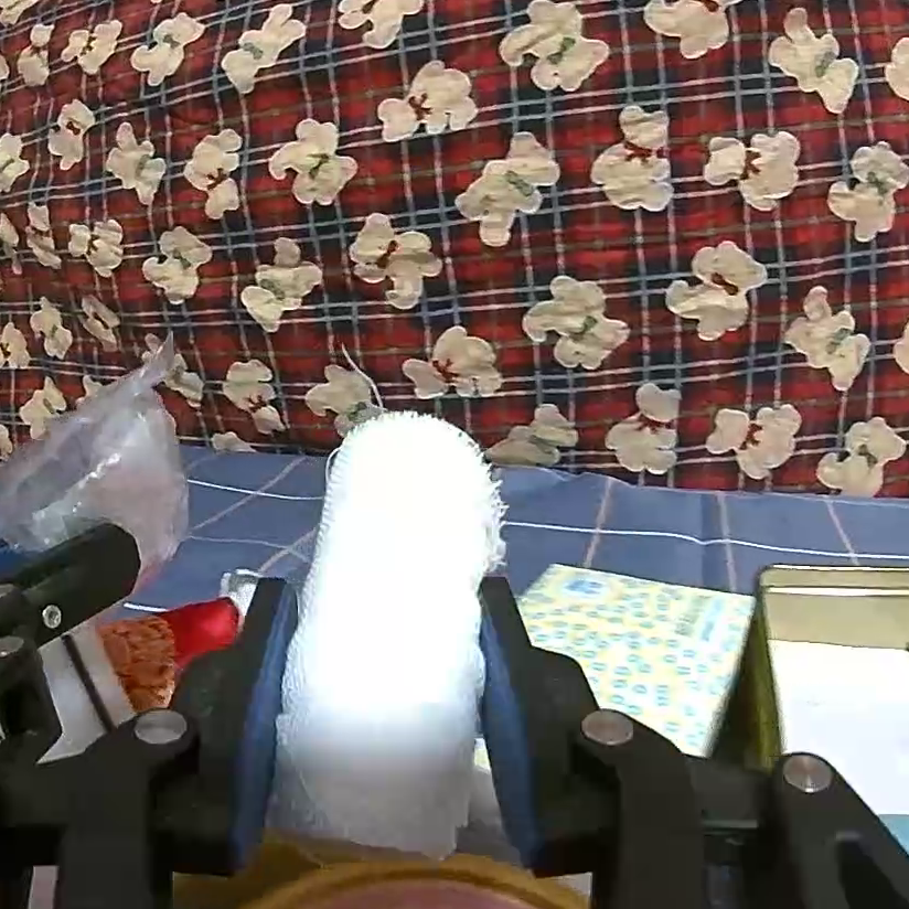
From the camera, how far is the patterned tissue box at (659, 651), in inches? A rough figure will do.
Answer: 8 in
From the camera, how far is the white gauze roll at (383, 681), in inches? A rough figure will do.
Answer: 4 in
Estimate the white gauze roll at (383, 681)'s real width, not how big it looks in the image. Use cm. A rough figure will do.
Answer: 3 cm
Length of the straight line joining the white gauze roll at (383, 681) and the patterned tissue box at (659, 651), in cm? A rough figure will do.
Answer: 15 cm
